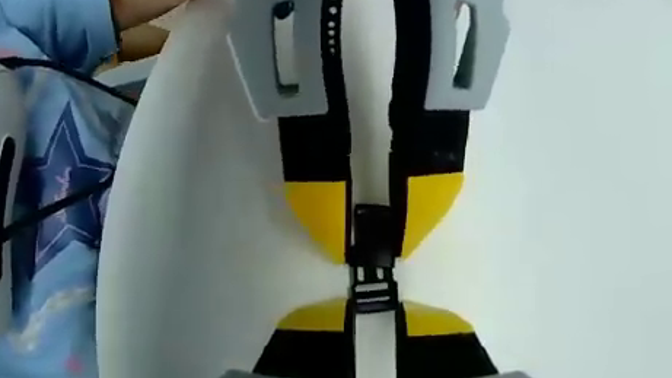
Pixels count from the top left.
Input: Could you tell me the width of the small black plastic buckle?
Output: 0.021 m.
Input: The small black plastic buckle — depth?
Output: 0.128 m.
